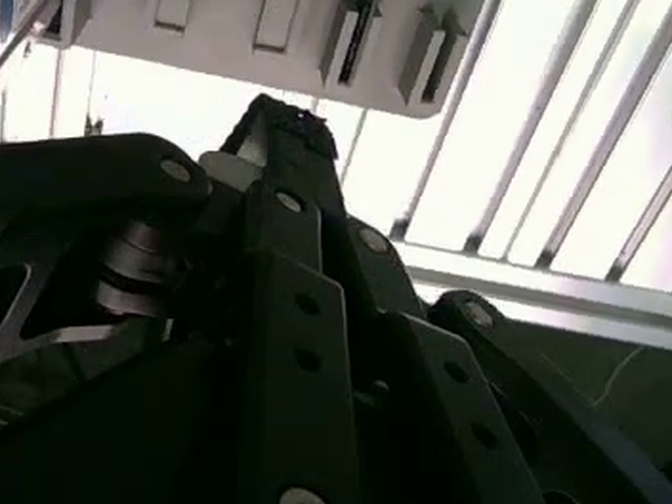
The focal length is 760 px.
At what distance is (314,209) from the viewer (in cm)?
12.3

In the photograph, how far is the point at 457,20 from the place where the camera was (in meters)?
0.33

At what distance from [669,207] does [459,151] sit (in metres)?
0.11

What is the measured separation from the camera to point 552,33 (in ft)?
1.12

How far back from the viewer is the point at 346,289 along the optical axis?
0.12 metres

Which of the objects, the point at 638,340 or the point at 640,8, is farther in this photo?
the point at 638,340

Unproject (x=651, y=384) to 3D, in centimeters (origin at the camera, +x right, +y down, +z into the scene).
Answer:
(18.5, 7.7, 48.3)

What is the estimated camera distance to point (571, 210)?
40.0 centimetres

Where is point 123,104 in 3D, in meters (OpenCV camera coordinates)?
(-0.099, -0.069, 0.341)

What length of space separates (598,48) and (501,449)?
0.982ft

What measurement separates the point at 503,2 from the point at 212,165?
9.58 inches

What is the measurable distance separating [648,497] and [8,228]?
82 millimetres

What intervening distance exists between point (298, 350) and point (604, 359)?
0.42 meters

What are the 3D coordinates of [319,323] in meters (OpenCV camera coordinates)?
(-0.002, 0.008, 0.091)

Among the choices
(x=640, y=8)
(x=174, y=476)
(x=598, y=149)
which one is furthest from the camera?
(x=598, y=149)

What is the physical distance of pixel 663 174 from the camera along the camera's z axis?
15.35 inches

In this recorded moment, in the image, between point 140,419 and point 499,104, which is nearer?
point 140,419

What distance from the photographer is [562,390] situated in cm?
11.5

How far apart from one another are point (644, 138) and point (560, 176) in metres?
0.04

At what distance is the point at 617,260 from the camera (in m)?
0.42

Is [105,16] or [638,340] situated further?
[638,340]

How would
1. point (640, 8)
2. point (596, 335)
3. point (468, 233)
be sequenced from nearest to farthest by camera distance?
1. point (640, 8)
2. point (468, 233)
3. point (596, 335)

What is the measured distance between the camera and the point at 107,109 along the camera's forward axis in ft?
1.12
